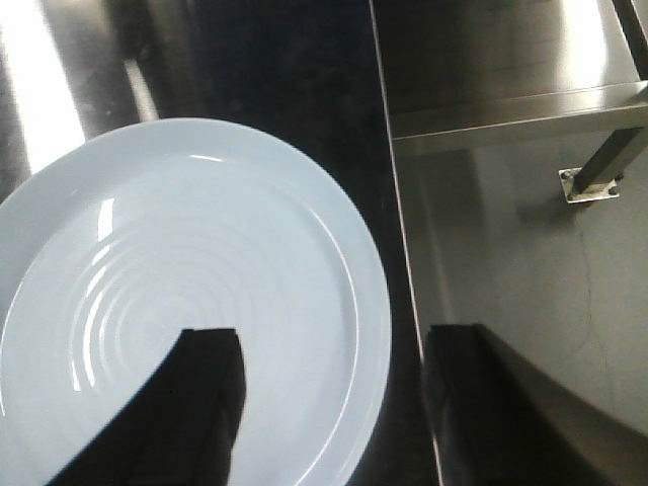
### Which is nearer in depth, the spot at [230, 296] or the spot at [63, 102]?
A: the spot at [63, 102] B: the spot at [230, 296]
B

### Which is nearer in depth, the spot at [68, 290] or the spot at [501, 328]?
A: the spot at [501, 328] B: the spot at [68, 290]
B

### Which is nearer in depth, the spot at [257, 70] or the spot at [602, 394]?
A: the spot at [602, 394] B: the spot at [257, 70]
B

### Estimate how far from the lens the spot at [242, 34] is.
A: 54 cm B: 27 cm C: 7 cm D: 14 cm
B

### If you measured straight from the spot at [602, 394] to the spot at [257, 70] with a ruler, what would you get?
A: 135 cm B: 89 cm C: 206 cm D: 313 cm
B

